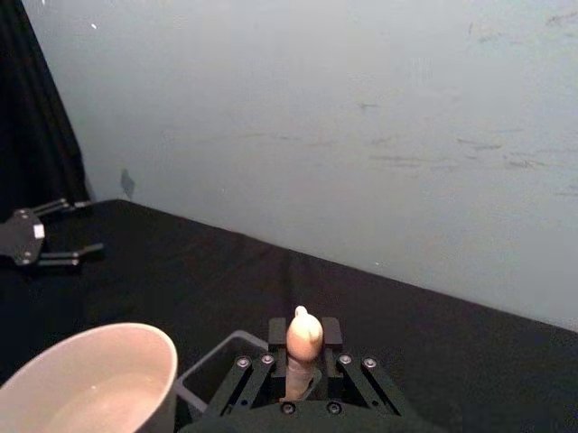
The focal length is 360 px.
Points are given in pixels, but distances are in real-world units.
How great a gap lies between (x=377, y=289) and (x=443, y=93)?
0.770 feet

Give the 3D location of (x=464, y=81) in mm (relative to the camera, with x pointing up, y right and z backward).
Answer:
(128, 168, -334)

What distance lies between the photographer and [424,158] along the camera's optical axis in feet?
1.27

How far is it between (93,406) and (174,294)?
193 millimetres

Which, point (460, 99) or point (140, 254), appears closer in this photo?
point (460, 99)

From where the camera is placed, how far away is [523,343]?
34.3cm

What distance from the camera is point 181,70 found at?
567 mm

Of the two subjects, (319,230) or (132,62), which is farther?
(132,62)

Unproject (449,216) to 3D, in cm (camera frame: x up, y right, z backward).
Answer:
(0.0, 18.0, -39.3)

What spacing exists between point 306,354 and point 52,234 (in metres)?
0.75

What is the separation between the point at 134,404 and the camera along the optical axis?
303 millimetres

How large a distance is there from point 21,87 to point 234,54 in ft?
2.09

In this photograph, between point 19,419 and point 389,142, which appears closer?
point 19,419

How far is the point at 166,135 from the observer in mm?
661

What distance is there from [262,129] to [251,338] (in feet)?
1.19

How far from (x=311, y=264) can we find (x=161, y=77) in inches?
16.07

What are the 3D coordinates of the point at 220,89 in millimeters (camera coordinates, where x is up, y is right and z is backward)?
(191, -99, -531)

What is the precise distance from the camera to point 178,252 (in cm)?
58.8

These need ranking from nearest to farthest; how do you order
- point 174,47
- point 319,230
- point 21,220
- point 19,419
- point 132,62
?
point 19,419 < point 21,220 < point 319,230 < point 174,47 < point 132,62

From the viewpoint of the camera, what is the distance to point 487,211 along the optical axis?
0.37 m

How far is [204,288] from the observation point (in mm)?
487

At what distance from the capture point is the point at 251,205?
58.9 cm

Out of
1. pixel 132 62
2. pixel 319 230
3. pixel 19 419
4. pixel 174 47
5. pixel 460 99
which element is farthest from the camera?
pixel 132 62
